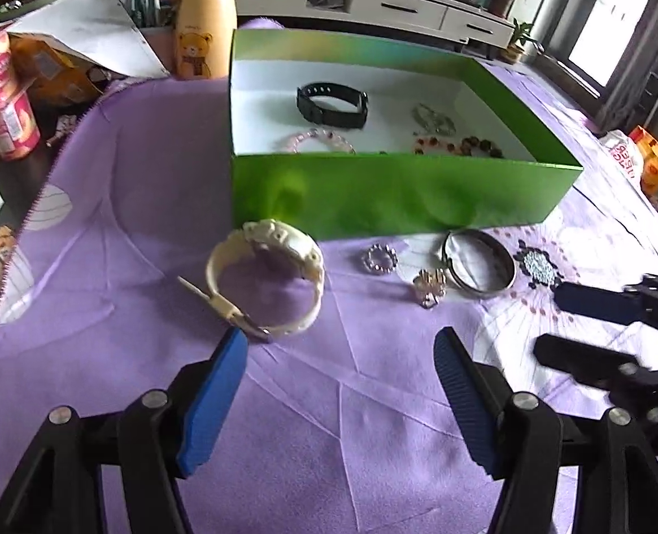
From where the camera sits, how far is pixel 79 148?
9.21 inches

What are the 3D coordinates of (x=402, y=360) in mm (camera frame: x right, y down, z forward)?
(42, 54, 191)

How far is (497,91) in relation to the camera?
1.002 feet

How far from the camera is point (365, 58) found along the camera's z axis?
0.314 meters

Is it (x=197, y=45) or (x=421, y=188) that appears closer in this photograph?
(x=421, y=188)

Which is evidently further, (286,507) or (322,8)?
(322,8)

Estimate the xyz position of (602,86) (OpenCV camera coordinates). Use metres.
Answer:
(2.196, -1.407, 1.842)

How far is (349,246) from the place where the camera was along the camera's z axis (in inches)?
9.10

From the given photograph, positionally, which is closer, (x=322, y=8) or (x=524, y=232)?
(x=524, y=232)

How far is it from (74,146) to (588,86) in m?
3.145

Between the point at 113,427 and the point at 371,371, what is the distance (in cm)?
14.0

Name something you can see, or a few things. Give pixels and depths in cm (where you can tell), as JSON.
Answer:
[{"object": "purple flowered tablecloth", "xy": [142, 201], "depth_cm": 21.8}, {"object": "silver bangle", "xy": [480, 263]}, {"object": "sparkling ring", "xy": [382, 259]}, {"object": "small gold-toned ornament", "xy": [431, 285], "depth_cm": 21.1}, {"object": "white watch", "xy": [266, 280], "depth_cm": 20.4}, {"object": "black watch", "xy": [334, 105]}]

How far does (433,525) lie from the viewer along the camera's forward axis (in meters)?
0.138

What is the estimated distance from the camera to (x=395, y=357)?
19.2 centimetres

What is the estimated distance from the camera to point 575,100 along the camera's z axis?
1983 millimetres

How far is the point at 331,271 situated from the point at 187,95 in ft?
0.805

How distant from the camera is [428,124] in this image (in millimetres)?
340

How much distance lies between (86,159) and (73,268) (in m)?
0.112
